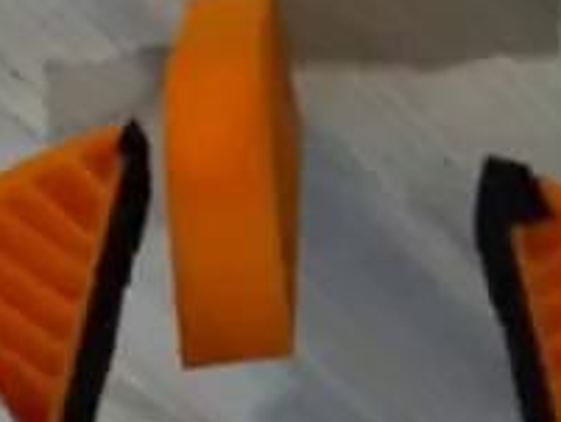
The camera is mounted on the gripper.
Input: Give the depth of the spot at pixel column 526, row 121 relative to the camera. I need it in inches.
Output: 9.8 in.
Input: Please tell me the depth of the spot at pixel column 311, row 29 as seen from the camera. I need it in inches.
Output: 9.3 in.
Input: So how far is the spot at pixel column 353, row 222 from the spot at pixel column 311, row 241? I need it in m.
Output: 0.012 m.
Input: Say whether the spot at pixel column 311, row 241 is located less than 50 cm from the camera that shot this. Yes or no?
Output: Yes.
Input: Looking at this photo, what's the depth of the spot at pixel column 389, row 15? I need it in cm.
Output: 23.5 cm.
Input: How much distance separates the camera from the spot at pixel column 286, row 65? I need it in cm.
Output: 23.1 cm.
